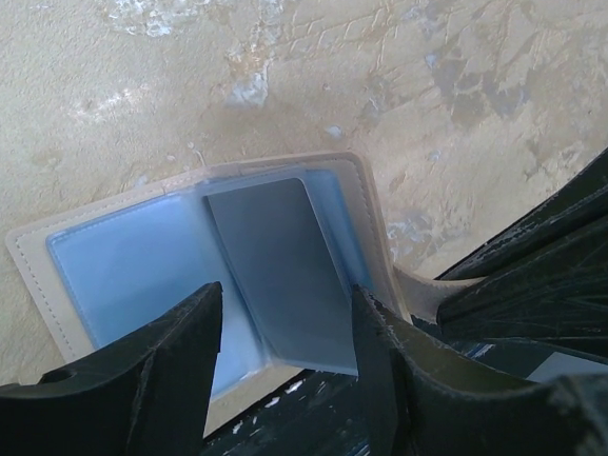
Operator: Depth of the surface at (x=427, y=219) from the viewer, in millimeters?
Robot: 243 mm
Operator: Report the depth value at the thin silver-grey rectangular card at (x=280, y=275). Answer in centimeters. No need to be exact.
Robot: 17 cm
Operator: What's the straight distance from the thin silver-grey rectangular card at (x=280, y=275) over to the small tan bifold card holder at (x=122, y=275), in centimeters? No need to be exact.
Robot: 6 cm
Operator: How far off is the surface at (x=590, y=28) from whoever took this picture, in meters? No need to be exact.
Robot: 0.29 m
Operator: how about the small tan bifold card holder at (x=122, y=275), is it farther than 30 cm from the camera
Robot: no
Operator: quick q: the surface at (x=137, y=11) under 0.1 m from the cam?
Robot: no
